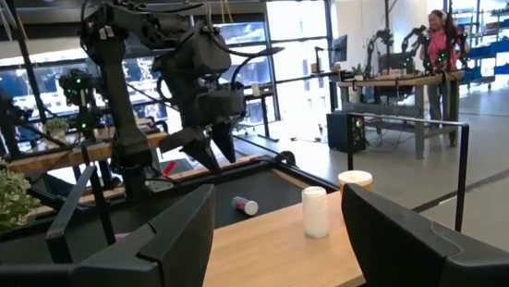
My fingers vs the white bottle at (315, 209): how far apart, left to right, in inches?
Answer:
Right by 2.8in.
How far back from the lens is the white bottle at (315, 209), in inches?
Answer:
~16.7in.
What vertical offset, in the gripper frame, lies between the white bottle at (315, 209) and the gripper's approach axis, in inches?
Answer:
Down by 6.8in.
